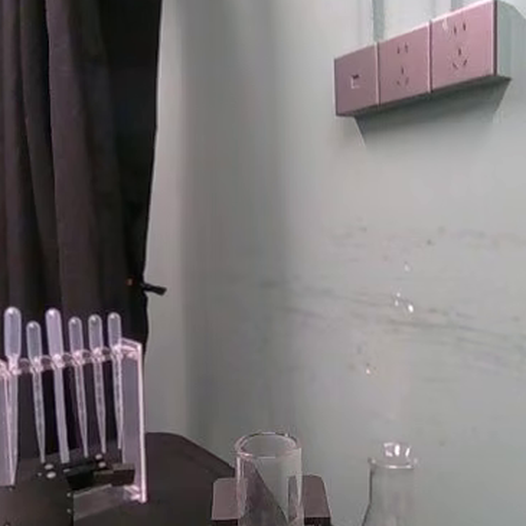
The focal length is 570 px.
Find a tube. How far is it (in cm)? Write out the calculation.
Position in the image: (268, 458)
Edges: (239, 522), (302, 520)
Size in the image = √((302 - 239)² + (522 - 520)²) = 63 px
Real size ≈ 1.6 cm
Distance from the camera = focal length × real size / size in the image = 570 × 1.6 / 63 = 14.5 cm
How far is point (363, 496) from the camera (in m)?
0.95
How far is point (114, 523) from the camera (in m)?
0.63
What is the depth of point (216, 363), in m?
1.31
